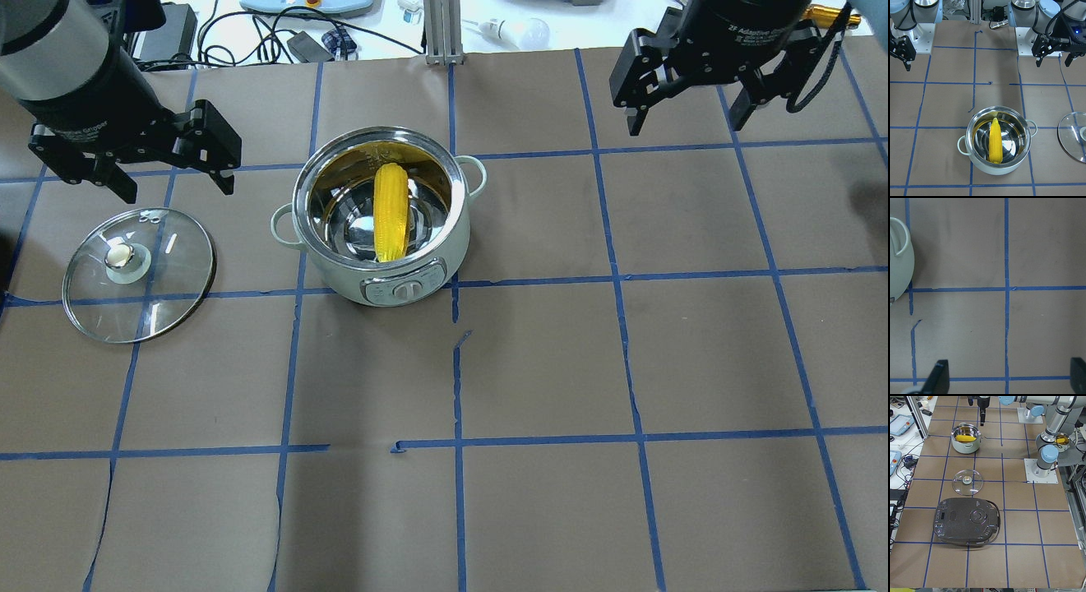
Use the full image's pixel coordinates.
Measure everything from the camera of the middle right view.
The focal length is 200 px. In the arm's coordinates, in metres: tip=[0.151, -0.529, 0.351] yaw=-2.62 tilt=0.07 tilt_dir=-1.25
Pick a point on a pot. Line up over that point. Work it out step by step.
Pot: at (899, 273)
Going straight down, the gripper lands at: (997, 309)
Offset right in the picture ≈ -0.198 m
Offset up in the picture ≈ 0.092 m
Picture right, in the arm's axes = (cos(yaw), sin(yaw)) = (cos(-2.62), sin(-2.62)) = (-0.867, -0.498)
Picture up, in the arm's axes = (-sin(yaw), cos(yaw)) = (0.498, -0.867)
Move = offset right × picture right + offset up × picture up = -0.198 × (-0.867, -0.498) + 0.092 × (0.498, -0.867) = (0.217, 0.019) m
Goal = tip + move = (0.151, -0.529) + (0.217, 0.019) = (0.368, -0.510) m
Distance to move = √(0.217² + 0.019²) = 0.218 m
Lined up before moving (within 0.02 m)? 0.218 ≥ 0.02, so no
